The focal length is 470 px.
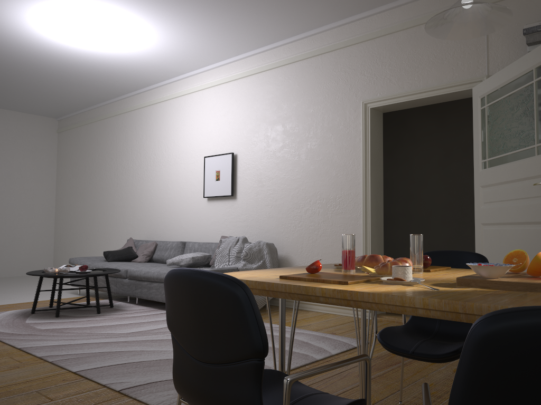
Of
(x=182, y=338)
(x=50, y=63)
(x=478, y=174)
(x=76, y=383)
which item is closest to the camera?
(x=182, y=338)

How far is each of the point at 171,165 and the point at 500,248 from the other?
4927mm

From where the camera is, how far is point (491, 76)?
12.5 ft

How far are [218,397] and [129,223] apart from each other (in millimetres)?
7151

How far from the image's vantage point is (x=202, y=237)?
655cm

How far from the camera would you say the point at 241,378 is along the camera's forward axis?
3.40 feet

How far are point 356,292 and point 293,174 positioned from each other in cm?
437

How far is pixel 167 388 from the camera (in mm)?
2619

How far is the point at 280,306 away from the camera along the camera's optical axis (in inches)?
62.7

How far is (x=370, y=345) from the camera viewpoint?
1.97 m

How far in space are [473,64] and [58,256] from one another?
8515mm

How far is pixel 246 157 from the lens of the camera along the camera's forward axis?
238 inches

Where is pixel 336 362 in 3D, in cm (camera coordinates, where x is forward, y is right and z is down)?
(113, 11, 39)

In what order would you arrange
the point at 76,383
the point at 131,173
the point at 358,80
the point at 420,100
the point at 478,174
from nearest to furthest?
the point at 76,383
the point at 478,174
the point at 420,100
the point at 358,80
the point at 131,173

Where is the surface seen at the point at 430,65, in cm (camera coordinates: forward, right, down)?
(447, 135, -132)

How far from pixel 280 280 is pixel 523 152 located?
105 inches

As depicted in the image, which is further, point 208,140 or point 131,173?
point 131,173

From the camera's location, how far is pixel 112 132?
829cm

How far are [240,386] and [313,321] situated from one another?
3668 millimetres

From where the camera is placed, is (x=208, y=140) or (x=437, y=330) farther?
(x=208, y=140)

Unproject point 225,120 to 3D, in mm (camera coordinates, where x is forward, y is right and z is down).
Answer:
(6341, -859, -1120)

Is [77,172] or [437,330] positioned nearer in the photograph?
[437,330]

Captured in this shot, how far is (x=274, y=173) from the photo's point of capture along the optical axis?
5.72 meters
